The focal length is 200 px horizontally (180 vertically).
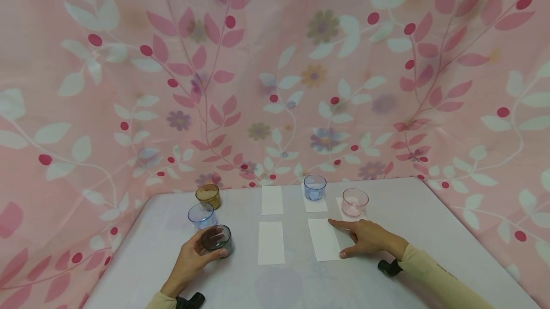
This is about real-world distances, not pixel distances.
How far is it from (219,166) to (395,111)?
23.24 inches

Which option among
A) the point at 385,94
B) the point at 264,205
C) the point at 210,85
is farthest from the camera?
the point at 264,205

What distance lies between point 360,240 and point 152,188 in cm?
69.6

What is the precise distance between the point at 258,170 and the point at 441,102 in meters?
0.591

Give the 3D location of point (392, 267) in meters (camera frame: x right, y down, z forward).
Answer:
(0.263, 0.283, 0.456)

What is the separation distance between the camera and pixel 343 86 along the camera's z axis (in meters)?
0.539

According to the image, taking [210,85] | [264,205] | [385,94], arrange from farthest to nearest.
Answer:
[264,205] → [385,94] → [210,85]

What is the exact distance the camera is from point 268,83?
51.3 cm

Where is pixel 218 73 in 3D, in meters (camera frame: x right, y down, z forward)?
(-0.139, -0.215, 0.476)

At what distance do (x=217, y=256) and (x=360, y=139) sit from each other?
0.544 metres

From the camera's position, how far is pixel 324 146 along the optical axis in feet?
2.154

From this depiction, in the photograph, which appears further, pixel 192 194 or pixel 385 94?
pixel 192 194

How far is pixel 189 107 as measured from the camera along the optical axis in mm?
555

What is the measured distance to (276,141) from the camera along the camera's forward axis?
64.6 cm

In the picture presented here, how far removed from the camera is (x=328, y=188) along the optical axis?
0.722m

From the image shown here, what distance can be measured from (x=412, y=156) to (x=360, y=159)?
0.187 meters

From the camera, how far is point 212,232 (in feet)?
1.741

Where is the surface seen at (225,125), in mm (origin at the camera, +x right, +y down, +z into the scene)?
(-141, -91, 555)

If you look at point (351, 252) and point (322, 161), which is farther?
point (322, 161)

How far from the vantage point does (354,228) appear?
1.777 feet

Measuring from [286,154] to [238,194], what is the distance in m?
0.240

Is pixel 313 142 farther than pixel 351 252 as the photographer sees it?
Yes

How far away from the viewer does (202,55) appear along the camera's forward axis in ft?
1.550
